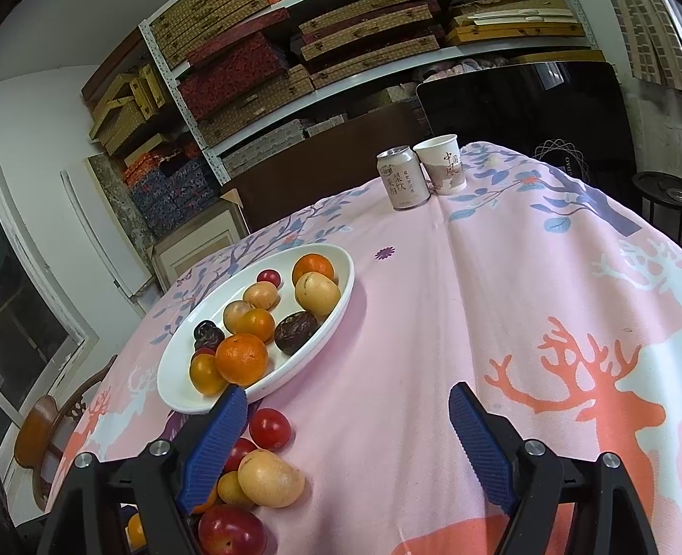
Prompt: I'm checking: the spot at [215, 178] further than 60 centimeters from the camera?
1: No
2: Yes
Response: 2: Yes

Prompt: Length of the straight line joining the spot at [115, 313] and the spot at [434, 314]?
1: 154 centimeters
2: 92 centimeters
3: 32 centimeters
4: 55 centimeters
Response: 1: 154 centimeters

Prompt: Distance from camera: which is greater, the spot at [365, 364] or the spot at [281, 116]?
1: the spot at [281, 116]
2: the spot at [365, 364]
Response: 1: the spot at [281, 116]

